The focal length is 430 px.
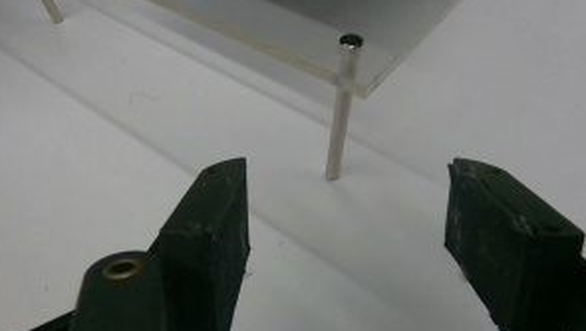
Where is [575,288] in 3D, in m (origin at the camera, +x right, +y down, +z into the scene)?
(0.046, 0.020, 0.068)

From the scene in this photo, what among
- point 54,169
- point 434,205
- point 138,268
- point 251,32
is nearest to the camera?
point 138,268

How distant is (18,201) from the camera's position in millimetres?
205

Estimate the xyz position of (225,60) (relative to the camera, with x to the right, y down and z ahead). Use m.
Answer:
(-0.037, -0.058, 0.238)

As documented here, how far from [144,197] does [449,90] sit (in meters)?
0.152

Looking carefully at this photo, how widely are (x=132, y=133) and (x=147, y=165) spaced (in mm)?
23

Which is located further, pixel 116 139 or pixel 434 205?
pixel 116 139

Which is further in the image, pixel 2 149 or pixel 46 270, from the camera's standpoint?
pixel 2 149

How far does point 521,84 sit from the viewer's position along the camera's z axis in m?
0.202

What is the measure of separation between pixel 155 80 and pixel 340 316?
158 millimetres

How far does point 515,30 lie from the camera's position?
0.726 feet

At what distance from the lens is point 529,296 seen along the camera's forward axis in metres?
0.070

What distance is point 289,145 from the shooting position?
0.201m

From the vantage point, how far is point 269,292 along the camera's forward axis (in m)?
0.165

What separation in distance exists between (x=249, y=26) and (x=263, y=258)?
88 mm

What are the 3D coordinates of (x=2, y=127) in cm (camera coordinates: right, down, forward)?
(-15.3, -2.0, 23.3)

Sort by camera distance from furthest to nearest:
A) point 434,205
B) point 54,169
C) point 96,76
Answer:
1. point 96,76
2. point 54,169
3. point 434,205

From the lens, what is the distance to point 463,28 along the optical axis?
227 mm

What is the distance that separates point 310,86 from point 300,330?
11.8 cm

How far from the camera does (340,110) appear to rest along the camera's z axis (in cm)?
15.7

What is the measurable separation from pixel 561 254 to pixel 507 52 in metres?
0.177

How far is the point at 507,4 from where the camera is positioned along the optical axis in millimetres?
233

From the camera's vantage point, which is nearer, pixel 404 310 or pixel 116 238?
pixel 404 310
